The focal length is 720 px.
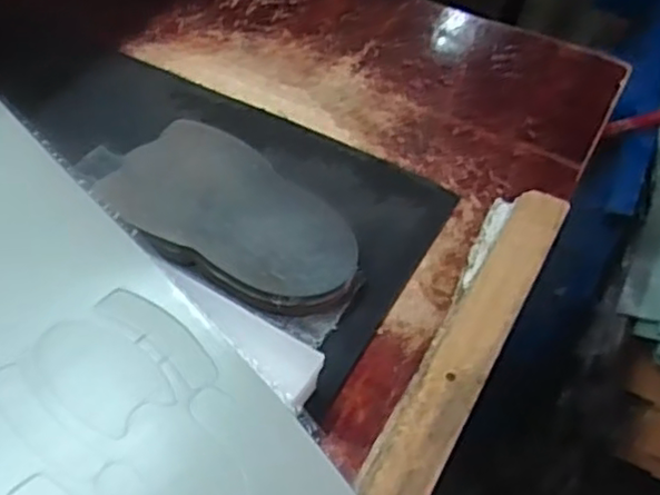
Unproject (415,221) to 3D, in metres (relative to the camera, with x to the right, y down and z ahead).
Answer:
(0.062, -0.019, 0.556)

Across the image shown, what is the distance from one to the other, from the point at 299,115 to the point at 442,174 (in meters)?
0.130

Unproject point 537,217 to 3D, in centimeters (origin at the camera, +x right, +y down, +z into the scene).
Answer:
(14.7, -2.1, 55.5)

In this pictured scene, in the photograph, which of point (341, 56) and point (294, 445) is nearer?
point (294, 445)

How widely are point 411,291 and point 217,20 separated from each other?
36.0 cm

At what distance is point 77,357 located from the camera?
39.5cm

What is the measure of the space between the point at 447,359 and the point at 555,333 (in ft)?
2.831

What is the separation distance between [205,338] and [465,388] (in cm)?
15.9

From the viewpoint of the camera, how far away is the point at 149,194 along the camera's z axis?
502 millimetres

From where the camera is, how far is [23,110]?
0.570 meters

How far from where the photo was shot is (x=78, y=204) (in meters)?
0.459

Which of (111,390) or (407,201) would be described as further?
(407,201)

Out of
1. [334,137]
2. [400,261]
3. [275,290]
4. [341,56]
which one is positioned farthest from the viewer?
[341,56]

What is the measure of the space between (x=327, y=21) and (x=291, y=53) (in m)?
0.064

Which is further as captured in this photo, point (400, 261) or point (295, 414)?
point (400, 261)

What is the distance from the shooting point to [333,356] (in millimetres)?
468

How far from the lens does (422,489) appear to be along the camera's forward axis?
1.346ft

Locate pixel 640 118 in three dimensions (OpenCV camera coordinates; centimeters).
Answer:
(46.8, -19.6, 121.2)

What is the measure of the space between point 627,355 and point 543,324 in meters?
0.402

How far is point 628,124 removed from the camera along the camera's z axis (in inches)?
47.85

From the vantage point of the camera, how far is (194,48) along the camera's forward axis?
673 mm

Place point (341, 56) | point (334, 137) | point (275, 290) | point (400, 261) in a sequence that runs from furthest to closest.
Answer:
point (341, 56) → point (334, 137) → point (400, 261) → point (275, 290)

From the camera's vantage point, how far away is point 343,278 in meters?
0.487
